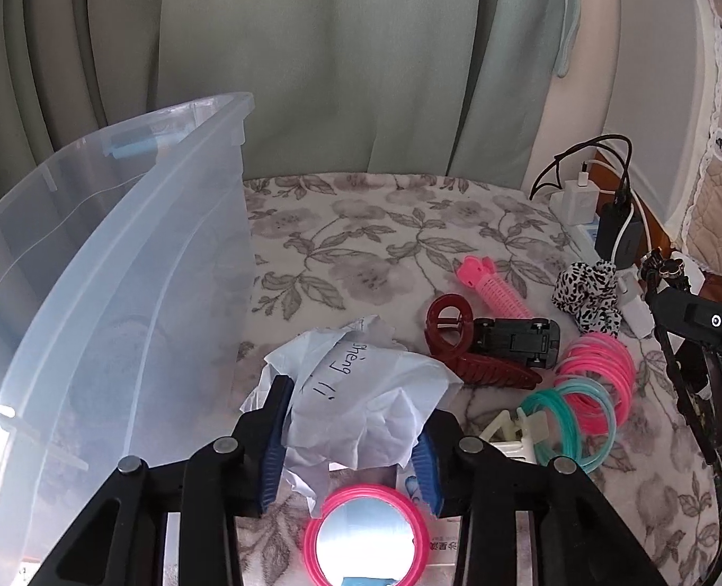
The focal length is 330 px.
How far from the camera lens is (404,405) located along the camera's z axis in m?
0.092

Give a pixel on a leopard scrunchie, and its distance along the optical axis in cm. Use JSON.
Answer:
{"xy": [587, 292], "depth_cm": 24.5}

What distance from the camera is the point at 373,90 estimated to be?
0.330 metres

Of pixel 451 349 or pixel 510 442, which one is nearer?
pixel 510 442

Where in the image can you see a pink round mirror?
[367, 541]

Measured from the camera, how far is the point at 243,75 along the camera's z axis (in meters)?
0.297

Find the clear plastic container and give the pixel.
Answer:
(107, 281)

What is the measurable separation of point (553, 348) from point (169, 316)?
0.740 feet

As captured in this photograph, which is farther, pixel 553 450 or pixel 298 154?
pixel 298 154

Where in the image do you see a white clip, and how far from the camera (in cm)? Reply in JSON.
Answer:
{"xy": [510, 424], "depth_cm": 16.2}

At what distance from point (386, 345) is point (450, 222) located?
0.280 meters

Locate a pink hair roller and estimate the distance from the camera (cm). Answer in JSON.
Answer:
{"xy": [494, 287], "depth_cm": 25.9}

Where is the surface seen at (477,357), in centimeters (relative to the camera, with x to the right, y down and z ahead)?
(7.5, 4.1, 19.7)

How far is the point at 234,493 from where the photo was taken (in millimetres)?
61

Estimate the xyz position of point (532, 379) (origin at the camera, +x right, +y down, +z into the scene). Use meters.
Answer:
(0.118, 0.058, 0.195)

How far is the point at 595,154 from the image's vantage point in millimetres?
351

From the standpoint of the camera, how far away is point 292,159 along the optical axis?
40.1 cm

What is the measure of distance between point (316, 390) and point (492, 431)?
0.385ft

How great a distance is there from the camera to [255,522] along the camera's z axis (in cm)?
14.8

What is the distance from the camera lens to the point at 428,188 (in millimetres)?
419

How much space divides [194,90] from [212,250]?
282 mm

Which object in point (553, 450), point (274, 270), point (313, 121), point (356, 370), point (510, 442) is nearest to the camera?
point (356, 370)

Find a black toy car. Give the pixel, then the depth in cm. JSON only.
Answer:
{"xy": [515, 342], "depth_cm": 20.6}
